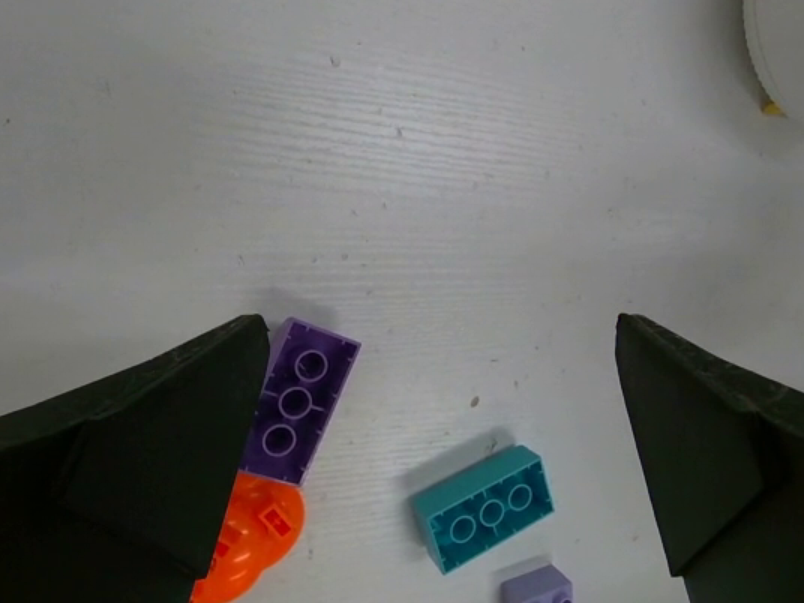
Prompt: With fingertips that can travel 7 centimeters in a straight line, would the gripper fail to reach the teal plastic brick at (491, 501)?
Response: Yes.

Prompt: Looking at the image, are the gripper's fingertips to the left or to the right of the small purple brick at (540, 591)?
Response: Left.

